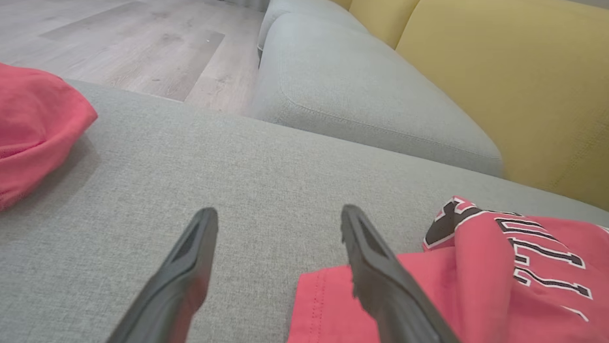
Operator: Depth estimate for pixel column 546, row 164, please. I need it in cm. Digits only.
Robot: 72.4
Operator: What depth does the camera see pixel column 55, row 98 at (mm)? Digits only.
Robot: 230
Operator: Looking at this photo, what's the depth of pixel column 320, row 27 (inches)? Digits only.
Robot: 50.5
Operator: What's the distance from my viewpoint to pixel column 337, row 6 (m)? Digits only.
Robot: 2.359
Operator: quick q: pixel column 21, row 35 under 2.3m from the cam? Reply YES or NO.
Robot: YES
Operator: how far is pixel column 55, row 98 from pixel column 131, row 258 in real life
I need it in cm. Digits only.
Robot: 14.2
